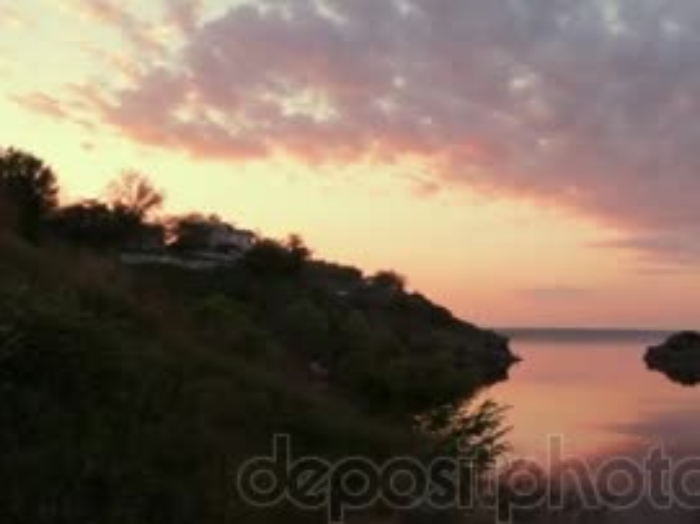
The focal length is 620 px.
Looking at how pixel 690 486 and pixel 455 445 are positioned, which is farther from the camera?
pixel 690 486

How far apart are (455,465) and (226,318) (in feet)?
39.1

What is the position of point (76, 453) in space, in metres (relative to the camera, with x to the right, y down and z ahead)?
(-3.56, 2.66, 9.24)

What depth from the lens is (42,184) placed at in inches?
1512

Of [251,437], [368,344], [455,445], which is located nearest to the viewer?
[251,437]

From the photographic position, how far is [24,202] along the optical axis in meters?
27.8

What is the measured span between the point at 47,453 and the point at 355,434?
613 cm

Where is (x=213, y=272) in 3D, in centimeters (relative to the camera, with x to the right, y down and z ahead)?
(-1179, 131, 6154)

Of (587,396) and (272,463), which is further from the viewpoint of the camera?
(587,396)

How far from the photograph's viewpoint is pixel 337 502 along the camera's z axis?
429 inches

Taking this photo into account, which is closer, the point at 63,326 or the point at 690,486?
the point at 63,326

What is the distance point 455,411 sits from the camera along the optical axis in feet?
70.5

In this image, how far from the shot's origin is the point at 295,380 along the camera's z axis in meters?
18.2

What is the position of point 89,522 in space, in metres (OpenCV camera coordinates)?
(-3.06, 3.23, 8.20)

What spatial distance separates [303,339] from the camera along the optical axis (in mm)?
38108

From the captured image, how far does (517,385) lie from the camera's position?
200 ft

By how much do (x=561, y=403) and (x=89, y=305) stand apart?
40.0m

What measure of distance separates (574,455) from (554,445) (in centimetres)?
278

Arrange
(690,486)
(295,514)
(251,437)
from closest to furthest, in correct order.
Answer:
(295,514) → (251,437) → (690,486)

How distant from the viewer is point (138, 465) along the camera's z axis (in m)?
9.43

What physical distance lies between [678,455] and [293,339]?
22599 millimetres

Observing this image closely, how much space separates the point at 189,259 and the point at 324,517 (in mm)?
61792

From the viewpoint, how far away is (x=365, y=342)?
126 ft
